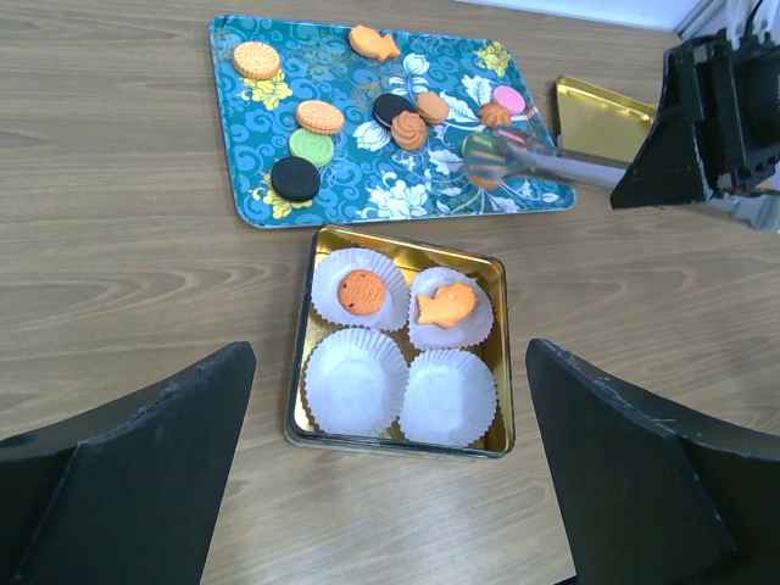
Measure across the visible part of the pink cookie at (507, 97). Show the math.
Physical size ≈ 4.3 cm
Edge pixels: (496, 89), (523, 110)
Apparent size = √((523 − 496)² + (110 − 89)²) = 34 px
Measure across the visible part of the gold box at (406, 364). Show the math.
Physical size ≈ 17.9 cm
Edge pixels: (396, 453), (420, 243)
Apparent size = √((420 − 396)² + (453 − 243)²) = 211 px
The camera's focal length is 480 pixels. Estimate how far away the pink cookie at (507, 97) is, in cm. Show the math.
Distance from the camera = focal length × physical size ÷ apparent size = 480 × 4.3 ÷ 34 = 60.7 cm
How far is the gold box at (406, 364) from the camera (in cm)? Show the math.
Distance from the camera = focal length × physical size ÷ apparent size = 480 × 17.9 ÷ 211 = 40.7 cm
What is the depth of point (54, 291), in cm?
35.1
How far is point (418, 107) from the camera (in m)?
0.520
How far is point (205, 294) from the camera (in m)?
0.385
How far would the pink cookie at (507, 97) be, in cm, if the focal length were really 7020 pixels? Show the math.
Distance from the camera = focal length × physical size ÷ apparent size = 7020 × 4.3 ÷ 34 = 887.8 cm
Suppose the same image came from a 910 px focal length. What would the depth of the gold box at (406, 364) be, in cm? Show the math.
Distance from the camera = focal length × physical size ÷ apparent size = 910 × 17.9 ÷ 211 = 77.2 cm
